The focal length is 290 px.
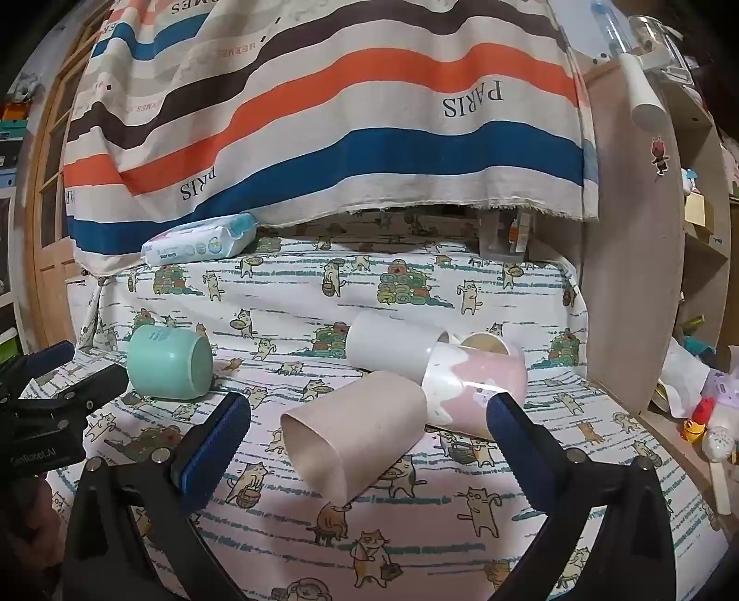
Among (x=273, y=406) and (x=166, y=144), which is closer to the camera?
(x=273, y=406)

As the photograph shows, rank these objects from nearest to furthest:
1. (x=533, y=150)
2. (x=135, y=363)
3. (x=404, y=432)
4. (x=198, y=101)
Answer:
(x=404, y=432), (x=135, y=363), (x=533, y=150), (x=198, y=101)

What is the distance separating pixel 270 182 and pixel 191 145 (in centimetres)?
20.9

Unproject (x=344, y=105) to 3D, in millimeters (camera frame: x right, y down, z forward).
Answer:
(-34, -286, 317)

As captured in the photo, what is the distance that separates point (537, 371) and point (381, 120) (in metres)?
0.442

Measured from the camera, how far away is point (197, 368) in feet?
0.909

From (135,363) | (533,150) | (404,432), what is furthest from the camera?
(533,150)

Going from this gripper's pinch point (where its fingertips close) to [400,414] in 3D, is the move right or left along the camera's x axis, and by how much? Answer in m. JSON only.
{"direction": "right", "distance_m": 0.022}

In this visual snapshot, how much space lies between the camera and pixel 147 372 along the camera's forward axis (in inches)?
9.58

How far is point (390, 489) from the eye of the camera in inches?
7.49

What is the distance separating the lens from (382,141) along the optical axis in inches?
12.61

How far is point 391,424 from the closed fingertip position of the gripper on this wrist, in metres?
0.080

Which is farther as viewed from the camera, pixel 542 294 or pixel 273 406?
pixel 542 294

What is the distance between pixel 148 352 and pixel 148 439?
0.097 metres

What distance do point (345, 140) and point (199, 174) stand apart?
0.330m

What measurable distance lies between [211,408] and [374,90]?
0.451m

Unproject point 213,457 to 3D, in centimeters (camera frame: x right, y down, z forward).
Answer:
(-5.0, 4.7, 7.3)

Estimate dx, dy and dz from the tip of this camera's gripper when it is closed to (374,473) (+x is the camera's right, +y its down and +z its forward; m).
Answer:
(0.003, 0.078, 0.050)

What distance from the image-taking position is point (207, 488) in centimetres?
6.4

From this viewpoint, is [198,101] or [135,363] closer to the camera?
[135,363]

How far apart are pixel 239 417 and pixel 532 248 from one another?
489 mm

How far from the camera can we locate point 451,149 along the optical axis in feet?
1.189

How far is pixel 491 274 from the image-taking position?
39.2 centimetres

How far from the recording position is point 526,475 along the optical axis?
0.069 metres

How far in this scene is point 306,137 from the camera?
36.8 cm

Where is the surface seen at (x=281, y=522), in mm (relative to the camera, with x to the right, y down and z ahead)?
(-62, 148, 153)

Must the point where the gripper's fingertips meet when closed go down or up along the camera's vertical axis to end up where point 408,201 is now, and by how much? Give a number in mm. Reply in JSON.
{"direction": "up", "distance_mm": 185}
